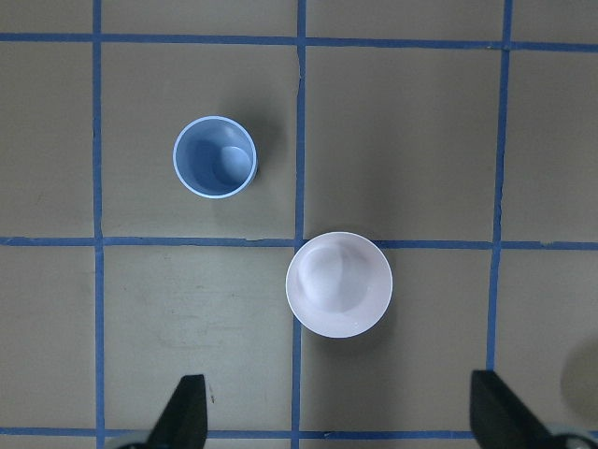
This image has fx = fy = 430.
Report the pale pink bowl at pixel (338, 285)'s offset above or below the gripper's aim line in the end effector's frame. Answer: 5.6 cm down
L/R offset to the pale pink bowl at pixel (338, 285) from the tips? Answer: 3.0 cm to the right
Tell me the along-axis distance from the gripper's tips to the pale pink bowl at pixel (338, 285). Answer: 36.3 cm
